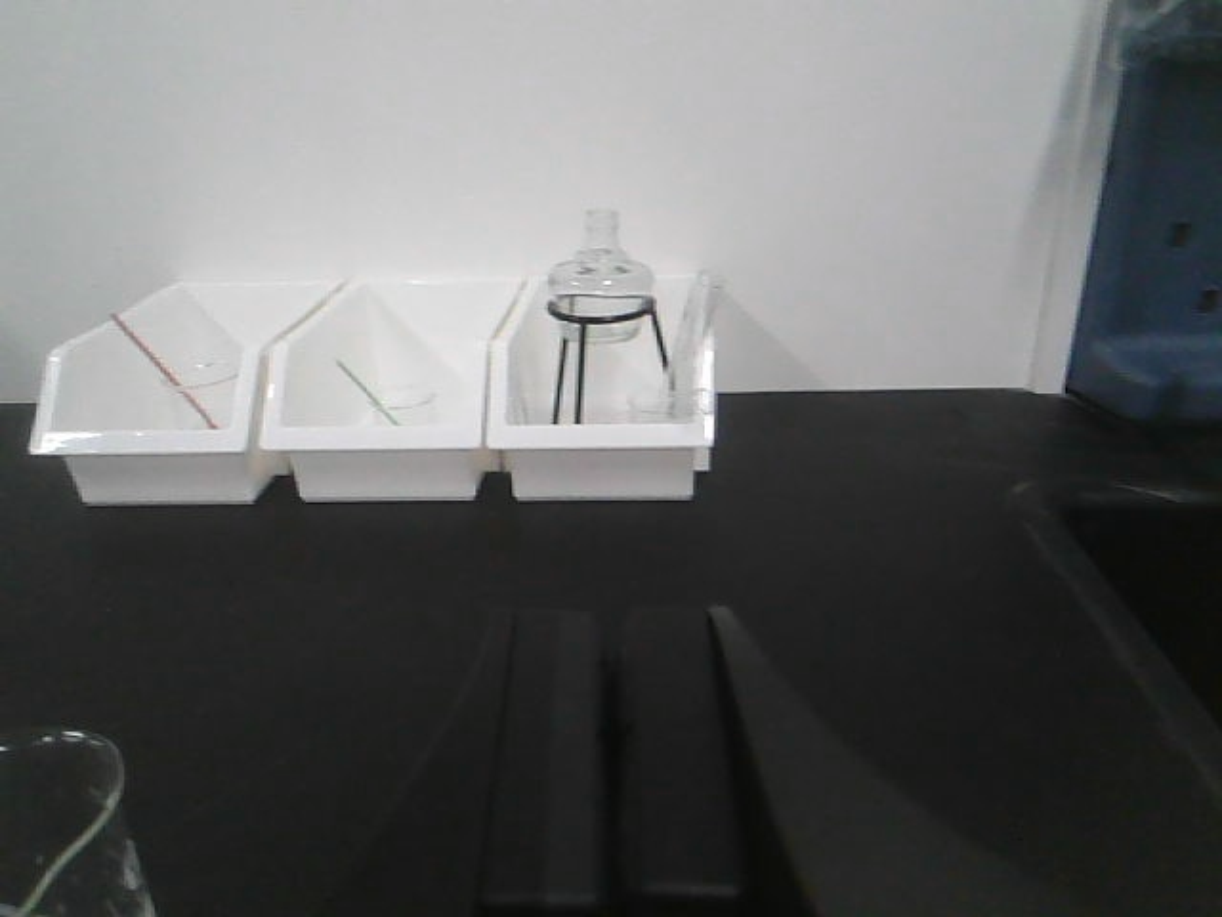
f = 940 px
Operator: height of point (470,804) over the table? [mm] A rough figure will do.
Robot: 254
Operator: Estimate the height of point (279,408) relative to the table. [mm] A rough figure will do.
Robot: 77
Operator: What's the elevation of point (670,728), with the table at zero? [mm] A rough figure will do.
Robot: 250
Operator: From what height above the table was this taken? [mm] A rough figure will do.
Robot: 314
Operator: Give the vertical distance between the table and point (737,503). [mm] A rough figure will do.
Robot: 0
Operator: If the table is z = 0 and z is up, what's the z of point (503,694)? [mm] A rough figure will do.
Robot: 252
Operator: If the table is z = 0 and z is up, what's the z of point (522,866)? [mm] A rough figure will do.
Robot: 256
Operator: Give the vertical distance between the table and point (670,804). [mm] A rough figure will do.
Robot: 251
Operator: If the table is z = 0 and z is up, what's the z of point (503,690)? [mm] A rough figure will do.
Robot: 252
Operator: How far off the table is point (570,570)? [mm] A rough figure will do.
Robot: 0
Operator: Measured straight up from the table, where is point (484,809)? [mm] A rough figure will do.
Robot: 255
